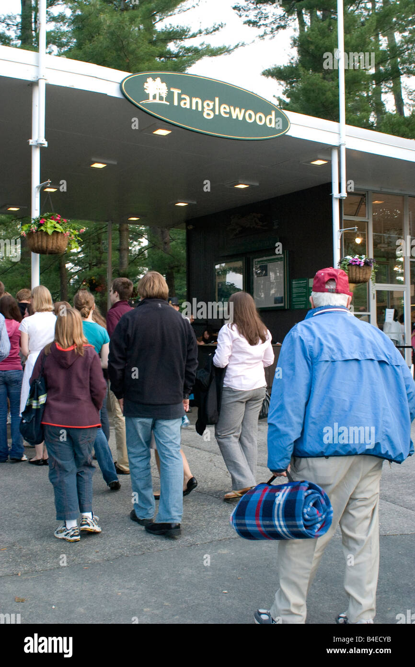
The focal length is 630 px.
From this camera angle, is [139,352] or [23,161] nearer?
[139,352]

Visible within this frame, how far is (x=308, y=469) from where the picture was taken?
2887mm

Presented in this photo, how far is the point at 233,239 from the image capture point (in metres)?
15.5

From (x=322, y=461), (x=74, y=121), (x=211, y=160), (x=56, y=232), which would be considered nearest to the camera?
(x=322, y=461)

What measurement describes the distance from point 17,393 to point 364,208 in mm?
9565

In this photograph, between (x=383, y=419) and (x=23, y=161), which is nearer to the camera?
(x=383, y=419)

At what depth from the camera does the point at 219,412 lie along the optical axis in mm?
5473

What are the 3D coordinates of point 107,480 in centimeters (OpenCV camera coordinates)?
(-92, 135, 577)

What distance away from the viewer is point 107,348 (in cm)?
614

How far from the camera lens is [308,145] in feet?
33.5

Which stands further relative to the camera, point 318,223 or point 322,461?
point 318,223

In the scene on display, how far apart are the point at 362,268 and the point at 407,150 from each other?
97.5 inches

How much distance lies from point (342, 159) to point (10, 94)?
16.8 ft

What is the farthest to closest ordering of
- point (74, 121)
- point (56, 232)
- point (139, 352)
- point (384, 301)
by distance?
point (384, 301)
point (74, 121)
point (56, 232)
point (139, 352)

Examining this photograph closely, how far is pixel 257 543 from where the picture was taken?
4469 mm

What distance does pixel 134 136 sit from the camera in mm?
9938

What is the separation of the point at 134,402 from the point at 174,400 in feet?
0.96

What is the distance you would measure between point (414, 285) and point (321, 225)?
299cm

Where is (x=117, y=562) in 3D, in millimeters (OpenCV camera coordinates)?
(-588, 1489, 4074)

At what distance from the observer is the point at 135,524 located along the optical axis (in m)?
4.86

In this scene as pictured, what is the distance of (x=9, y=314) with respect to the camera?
703 cm

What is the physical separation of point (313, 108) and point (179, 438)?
17018 millimetres

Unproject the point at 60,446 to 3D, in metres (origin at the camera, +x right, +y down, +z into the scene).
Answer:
(-1.07, 0.82, 4.55)
